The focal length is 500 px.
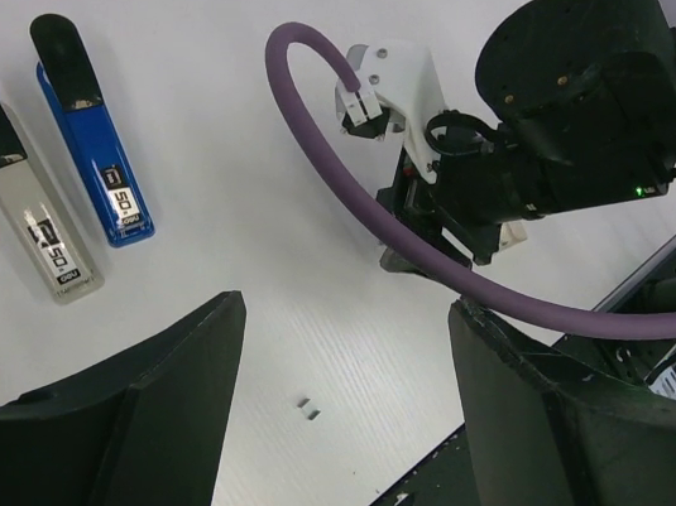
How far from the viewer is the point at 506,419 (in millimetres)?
97

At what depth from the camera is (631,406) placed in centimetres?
6.8

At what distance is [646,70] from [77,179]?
345mm

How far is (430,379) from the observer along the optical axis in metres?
0.412

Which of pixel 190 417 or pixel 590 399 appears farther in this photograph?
pixel 190 417

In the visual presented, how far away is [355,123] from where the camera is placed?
26.5 cm

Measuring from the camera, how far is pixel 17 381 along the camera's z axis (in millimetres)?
310

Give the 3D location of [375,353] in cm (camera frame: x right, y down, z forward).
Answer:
(3.1, 8.2, 40.0)

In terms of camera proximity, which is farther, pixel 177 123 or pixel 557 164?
pixel 177 123

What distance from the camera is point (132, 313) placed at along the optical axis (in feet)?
1.124

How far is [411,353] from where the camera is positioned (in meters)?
0.412

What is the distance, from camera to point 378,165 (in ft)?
1.448

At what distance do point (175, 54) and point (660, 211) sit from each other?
549 mm

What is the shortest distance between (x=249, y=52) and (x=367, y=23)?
128 mm

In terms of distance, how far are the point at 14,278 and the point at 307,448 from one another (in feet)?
0.762

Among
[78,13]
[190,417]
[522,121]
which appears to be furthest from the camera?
[78,13]

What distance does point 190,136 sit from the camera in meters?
0.385

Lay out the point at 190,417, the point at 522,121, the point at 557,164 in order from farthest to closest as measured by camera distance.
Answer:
the point at 557,164 > the point at 522,121 > the point at 190,417

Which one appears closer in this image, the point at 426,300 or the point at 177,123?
the point at 177,123

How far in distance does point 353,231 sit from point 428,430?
6.87 inches

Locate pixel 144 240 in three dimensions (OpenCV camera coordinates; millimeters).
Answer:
(-140, -9, 356)

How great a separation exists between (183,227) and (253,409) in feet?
0.468

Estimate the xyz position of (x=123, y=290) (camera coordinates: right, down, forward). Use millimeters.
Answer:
(-149, 26, 344)
